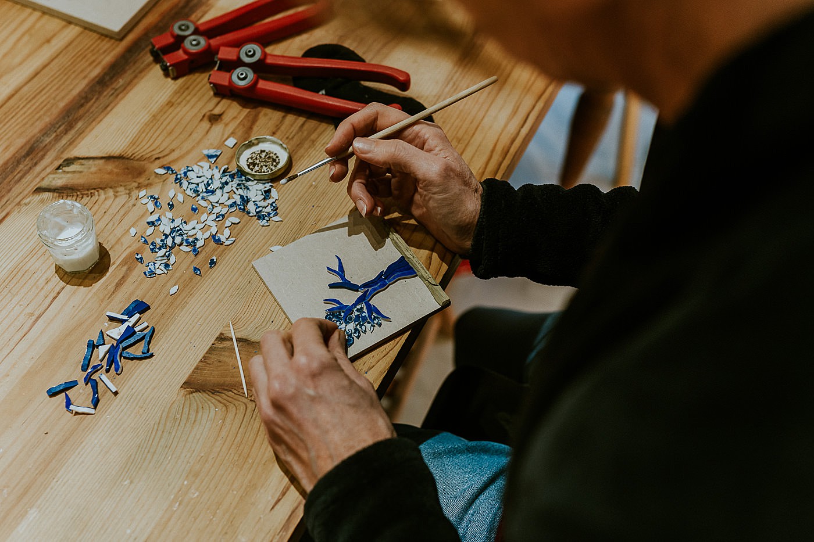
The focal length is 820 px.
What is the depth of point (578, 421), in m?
0.410
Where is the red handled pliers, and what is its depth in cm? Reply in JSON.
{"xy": [294, 66], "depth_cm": 72.7}
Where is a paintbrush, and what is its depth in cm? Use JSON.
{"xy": [400, 125], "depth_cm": 66.2}
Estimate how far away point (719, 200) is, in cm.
37.2
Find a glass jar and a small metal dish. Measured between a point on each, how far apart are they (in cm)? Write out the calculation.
Glass jar: pixel (69, 235), depth ~ 61.6 cm
Small metal dish: pixel (252, 158), depth ~ 69.1 cm
Gap in the image plane ~ 14.1 cm
Depth gap = 69.1 - 61.6 = 7.5 cm
Distance = sqrt(gap in the image plane**2 + depth gap**2) = sqrt(14.1**2 + 7.5**2) = 16.0 cm
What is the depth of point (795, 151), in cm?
35.6
